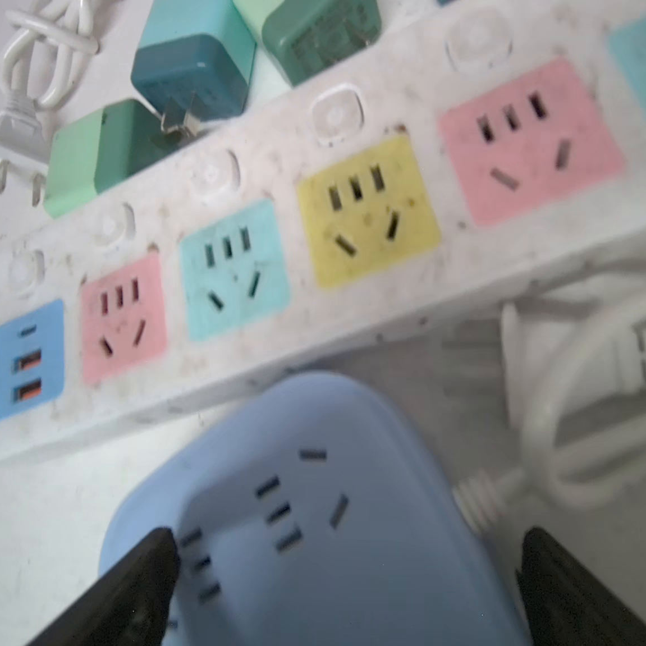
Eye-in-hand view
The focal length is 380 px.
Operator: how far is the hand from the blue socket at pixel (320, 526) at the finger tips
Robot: 0.4 in.
